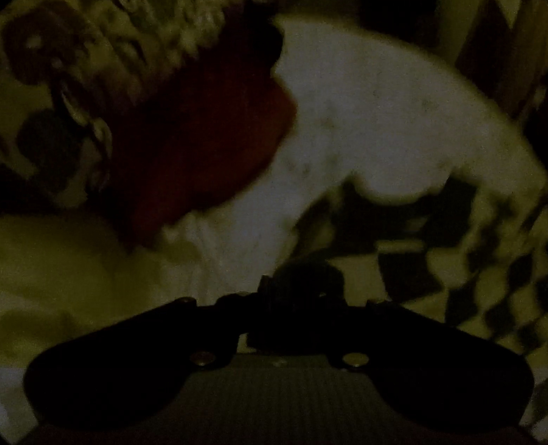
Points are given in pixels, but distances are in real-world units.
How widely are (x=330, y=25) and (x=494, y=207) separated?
2.415 feet

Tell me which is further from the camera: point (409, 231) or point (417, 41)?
point (417, 41)

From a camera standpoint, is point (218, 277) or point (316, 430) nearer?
point (316, 430)

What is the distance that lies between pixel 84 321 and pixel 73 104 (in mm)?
152

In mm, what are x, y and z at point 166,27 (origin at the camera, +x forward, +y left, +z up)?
(205, 116, 209)

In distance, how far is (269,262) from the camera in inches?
9.42

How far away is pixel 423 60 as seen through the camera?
56.5 cm

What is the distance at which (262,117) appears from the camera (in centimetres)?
31.8

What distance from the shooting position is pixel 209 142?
0.864 ft

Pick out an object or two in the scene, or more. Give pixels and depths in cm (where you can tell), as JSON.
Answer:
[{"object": "garment", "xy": [451, 247]}, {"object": "cushion", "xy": [204, 135], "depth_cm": 25.9}]

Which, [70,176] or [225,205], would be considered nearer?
[70,176]

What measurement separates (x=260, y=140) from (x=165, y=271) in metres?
0.189

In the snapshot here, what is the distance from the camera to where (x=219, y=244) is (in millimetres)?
263

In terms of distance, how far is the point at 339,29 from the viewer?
63.4 centimetres

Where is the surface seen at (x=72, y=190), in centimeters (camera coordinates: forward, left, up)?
(15.0, 14.9, 2.3)

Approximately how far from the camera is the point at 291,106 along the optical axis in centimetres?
39.0

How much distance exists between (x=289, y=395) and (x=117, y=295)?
0.180 meters

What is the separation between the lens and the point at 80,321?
11.8cm
